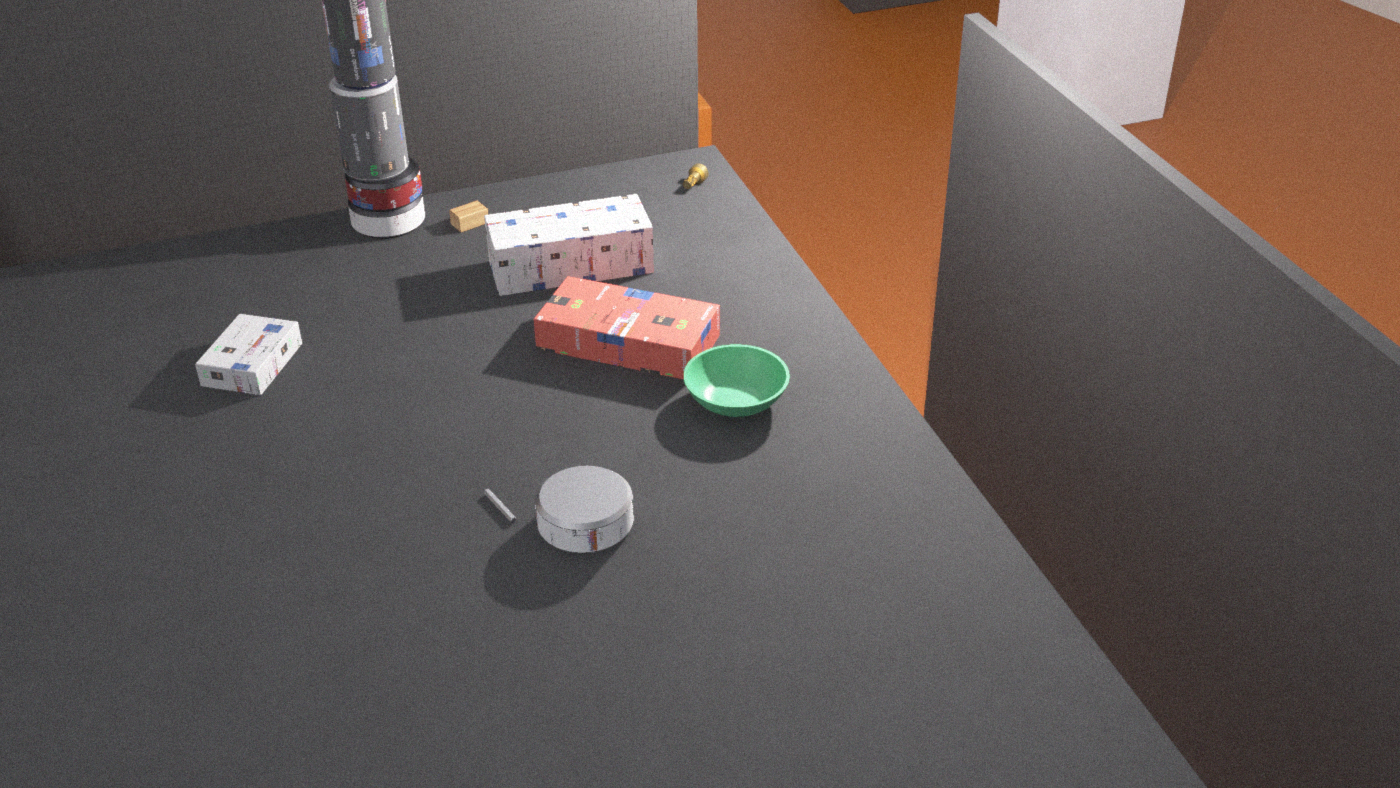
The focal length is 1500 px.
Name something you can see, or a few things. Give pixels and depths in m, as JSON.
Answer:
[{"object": "box", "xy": [569, 244], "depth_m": 1.611}, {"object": "bowl", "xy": [736, 379], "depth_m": 1.493}]

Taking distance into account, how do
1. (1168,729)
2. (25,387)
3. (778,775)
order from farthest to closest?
(1168,729)
(25,387)
(778,775)

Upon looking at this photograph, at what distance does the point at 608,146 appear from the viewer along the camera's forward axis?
1.962 metres

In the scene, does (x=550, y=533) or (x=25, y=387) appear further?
(x=25, y=387)

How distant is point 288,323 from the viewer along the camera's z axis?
1.538 metres

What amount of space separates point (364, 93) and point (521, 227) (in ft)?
0.734

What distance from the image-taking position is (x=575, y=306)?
1.540m

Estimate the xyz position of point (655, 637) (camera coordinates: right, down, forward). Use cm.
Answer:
(-3.6, 19.8, 121.9)

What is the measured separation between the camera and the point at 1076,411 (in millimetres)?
1866

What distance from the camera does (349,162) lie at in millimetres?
1679

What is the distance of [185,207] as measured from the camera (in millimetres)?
1815

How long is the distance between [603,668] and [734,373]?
40.1 cm

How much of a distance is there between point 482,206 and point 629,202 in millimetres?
190

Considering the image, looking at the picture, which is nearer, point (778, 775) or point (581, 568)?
point (778, 775)

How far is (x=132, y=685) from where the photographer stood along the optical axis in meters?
1.183

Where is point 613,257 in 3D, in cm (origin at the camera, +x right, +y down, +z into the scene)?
(-9.4, -14.9, 163.5)

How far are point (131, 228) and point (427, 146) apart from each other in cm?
36.8

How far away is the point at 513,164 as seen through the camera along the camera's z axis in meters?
1.930
